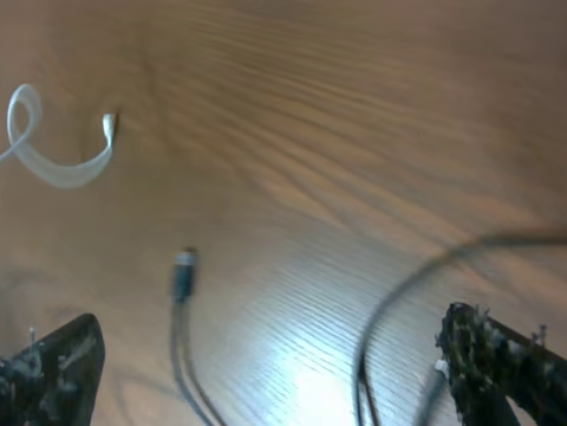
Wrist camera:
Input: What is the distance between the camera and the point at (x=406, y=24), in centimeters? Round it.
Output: 26 centimeters
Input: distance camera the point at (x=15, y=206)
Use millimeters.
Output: 460 millimeters
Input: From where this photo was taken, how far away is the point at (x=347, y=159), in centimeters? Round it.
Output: 27 centimeters
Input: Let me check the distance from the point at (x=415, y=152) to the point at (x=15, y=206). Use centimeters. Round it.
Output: 47 centimeters
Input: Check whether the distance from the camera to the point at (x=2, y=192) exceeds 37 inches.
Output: No
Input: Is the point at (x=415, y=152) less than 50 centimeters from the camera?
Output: Yes
